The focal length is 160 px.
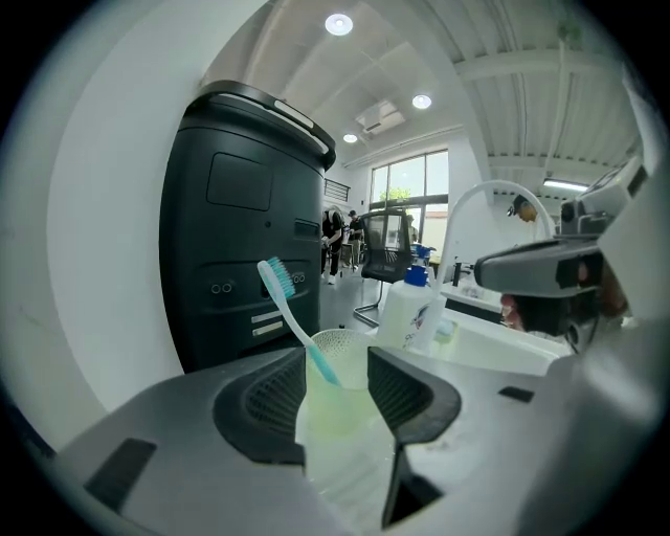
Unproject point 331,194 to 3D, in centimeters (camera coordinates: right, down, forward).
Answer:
(-27.2, -320.3, 657.1)

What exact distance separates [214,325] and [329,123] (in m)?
7.120

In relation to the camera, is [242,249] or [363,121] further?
[363,121]

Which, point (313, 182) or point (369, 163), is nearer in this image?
point (313, 182)

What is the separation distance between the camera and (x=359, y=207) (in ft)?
22.459

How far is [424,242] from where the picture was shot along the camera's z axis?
4962mm

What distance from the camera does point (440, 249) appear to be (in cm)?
451.0

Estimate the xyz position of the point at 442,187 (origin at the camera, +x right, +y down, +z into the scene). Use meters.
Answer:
(3.411, -2.578, 4.278)

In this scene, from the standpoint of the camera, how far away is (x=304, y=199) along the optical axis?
1.594 ft

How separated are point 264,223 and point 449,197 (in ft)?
17.578

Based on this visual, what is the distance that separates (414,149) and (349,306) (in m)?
5.962

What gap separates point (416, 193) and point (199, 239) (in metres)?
6.287

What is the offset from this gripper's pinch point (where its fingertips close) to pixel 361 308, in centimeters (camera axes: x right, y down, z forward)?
(27.0, 42.4, 165.7)

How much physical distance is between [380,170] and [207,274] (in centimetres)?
756.2

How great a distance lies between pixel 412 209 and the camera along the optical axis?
5241 mm

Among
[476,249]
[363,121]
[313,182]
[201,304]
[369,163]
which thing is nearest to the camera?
[201,304]

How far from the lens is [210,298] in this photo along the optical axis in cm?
32.1

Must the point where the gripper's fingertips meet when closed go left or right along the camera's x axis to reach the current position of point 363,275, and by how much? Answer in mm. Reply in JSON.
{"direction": "right", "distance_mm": 257}

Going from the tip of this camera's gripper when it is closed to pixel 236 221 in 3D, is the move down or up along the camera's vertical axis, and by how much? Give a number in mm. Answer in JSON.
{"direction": "up", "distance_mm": 164}

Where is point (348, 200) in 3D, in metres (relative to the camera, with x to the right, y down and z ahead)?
(0.509, -3.209, 7.264)

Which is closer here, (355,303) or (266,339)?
(266,339)

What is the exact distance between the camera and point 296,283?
510mm

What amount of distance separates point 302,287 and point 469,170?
5.569 meters

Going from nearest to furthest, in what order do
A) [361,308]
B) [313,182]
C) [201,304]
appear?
[201,304] < [313,182] < [361,308]

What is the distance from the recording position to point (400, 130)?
4.424 meters

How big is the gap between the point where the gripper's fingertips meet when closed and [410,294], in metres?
0.122

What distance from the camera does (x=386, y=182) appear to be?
5981mm
